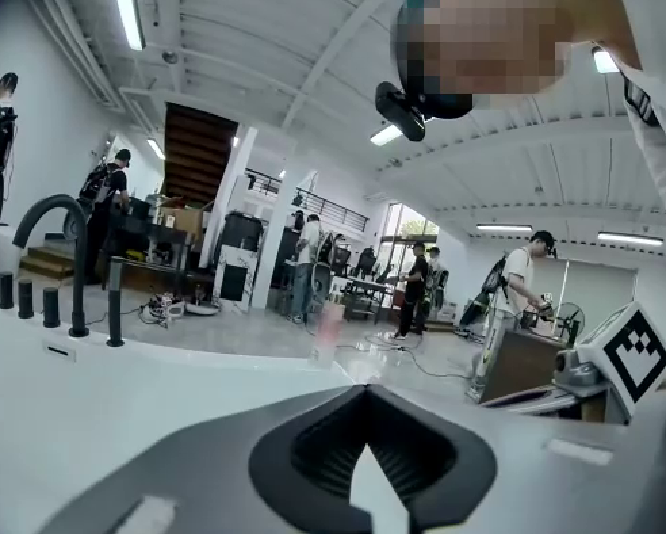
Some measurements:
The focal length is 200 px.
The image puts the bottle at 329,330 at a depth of 1.8 feet.
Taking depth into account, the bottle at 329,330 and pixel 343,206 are 18.2 feet apart.
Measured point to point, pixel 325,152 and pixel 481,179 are 8.5 feet apart.
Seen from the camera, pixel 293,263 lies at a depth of 10.3 feet.
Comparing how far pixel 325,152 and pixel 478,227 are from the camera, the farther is pixel 478,227.
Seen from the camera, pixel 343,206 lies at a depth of 18.9 feet.
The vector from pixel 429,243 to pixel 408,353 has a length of 10.2 feet.
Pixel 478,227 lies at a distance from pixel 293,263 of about 12.7 feet.
